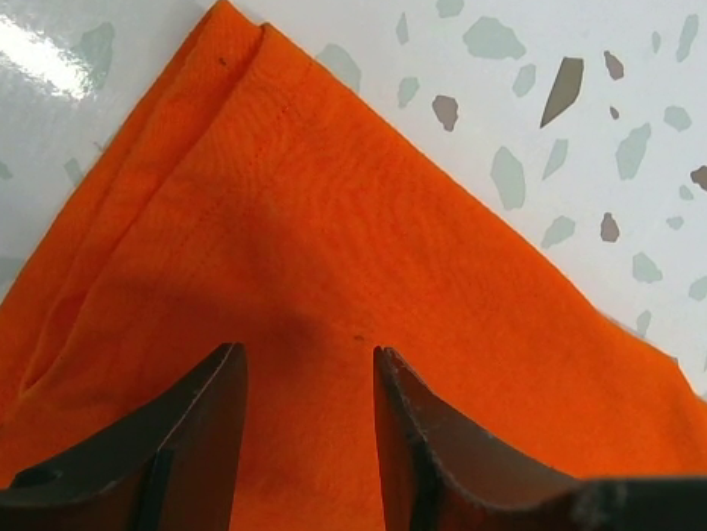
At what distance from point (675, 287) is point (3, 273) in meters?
0.227

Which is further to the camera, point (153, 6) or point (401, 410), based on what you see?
point (153, 6)

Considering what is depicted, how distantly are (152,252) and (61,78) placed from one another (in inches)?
1.85

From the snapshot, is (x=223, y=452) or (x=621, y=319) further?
(x=621, y=319)

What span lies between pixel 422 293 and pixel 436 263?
0.010 metres

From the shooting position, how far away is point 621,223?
0.702 ft

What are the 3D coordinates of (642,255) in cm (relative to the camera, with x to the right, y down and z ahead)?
(10.7, -0.4, 22.0)

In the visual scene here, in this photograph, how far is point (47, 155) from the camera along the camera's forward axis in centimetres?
14.1

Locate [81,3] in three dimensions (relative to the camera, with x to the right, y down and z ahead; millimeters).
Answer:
(-66, -63, 139)

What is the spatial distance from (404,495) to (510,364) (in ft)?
0.404

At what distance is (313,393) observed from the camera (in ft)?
0.577

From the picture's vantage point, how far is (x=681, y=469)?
222mm

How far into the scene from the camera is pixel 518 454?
84 millimetres

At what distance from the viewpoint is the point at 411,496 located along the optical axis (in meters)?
0.079

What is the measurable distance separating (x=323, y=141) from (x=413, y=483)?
10.5 centimetres

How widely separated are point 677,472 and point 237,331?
0.570ft

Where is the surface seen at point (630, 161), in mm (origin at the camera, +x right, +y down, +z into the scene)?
(99, -37, 212)

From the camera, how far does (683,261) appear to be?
22.9cm

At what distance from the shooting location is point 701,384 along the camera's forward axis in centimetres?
24.3

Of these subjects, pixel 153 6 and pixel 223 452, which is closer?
pixel 223 452

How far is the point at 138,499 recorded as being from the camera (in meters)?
0.067

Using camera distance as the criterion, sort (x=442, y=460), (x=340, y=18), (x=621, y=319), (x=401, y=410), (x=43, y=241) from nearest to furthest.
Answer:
(x=442, y=460), (x=401, y=410), (x=43, y=241), (x=340, y=18), (x=621, y=319)

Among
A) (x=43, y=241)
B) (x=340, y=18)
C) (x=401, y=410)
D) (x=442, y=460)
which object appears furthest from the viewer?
(x=340, y=18)
